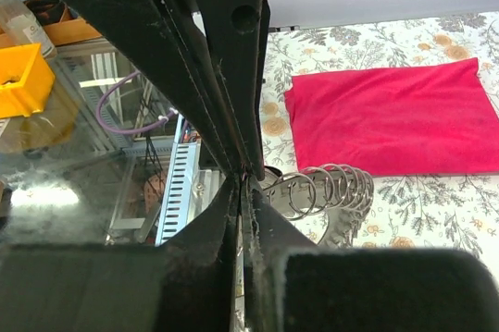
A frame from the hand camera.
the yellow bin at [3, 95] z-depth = 62.7 cm
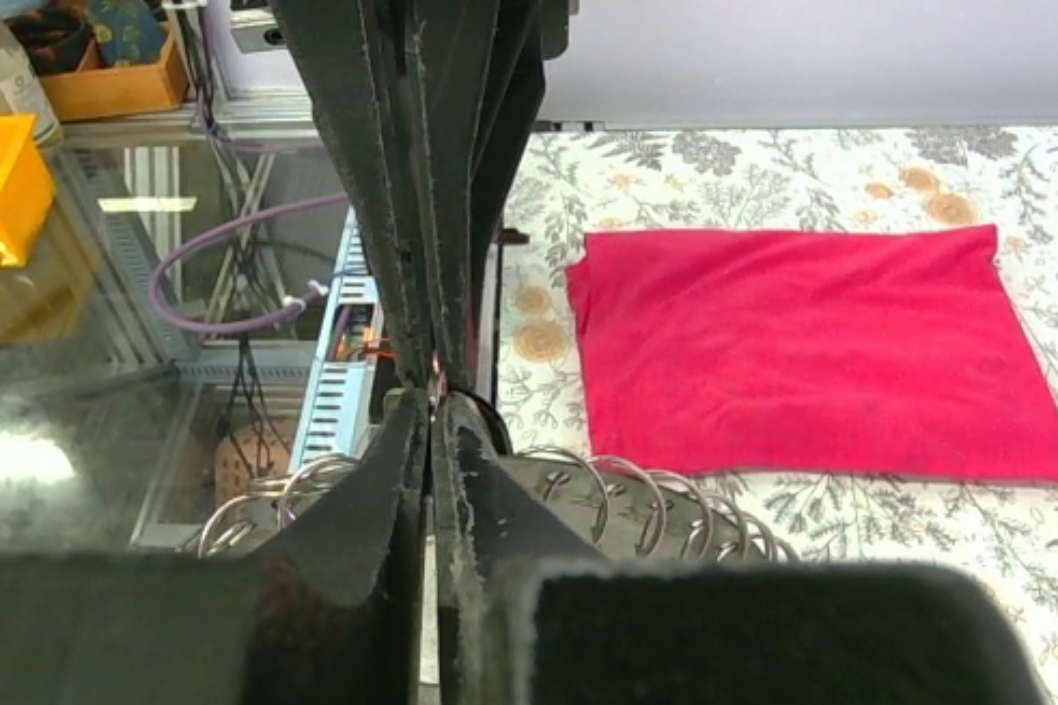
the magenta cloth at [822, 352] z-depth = 56.5 cm
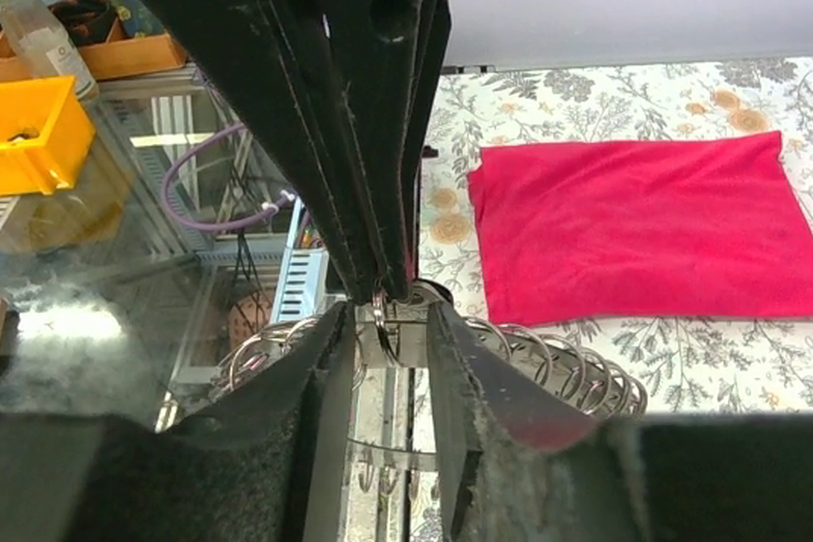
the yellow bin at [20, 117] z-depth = 71.8 cm
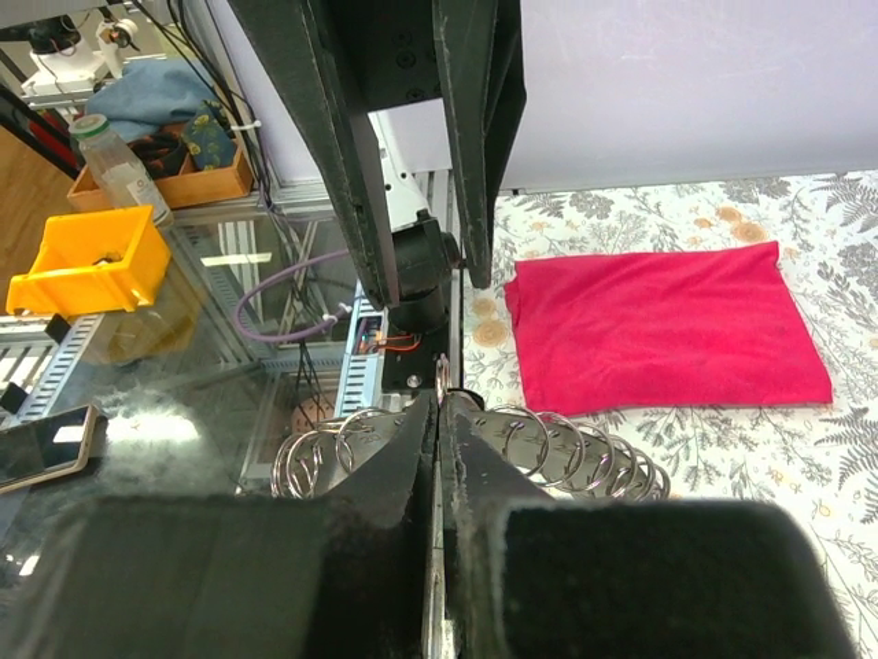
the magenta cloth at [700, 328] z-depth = 55.8 cm
